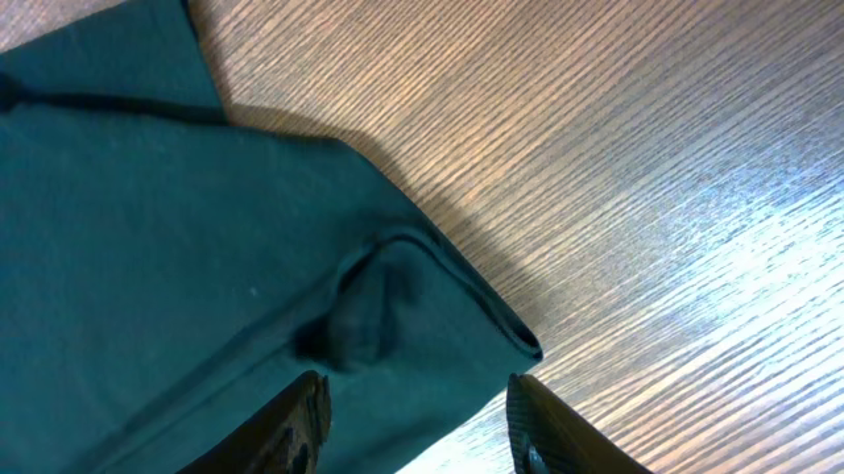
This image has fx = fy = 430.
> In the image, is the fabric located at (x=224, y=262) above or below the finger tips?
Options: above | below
above
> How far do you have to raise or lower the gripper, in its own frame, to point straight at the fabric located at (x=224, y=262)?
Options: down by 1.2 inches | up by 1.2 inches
down by 1.2 inches
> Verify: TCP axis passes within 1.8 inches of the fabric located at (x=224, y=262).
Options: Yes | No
No
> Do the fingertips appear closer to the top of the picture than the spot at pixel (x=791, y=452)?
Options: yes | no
yes
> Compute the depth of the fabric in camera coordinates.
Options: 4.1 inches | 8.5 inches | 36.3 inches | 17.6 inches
8.5 inches
